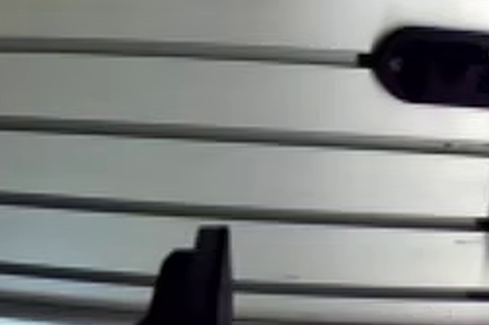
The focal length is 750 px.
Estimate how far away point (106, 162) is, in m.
0.456
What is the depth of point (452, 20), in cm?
43.5
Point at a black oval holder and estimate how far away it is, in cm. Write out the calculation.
Location: (452, 67)
Edges: (453, 106), (459, 32)
Apparent span = √((459 − 453)² + (106 − 32)²) = 74 px
Real span ≈ 4.4 cm
Distance = focal length × real span ÷ apparent span = 750 × 4.4 ÷ 74 = 44.6 cm
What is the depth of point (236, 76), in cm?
44.3
